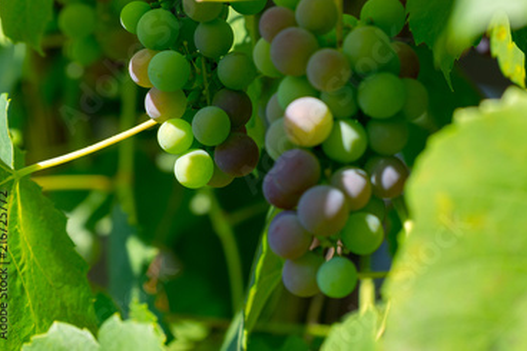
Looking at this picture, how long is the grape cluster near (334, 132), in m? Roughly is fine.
0.07
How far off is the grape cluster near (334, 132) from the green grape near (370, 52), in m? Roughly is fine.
0.02
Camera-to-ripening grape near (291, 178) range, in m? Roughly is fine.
0.29
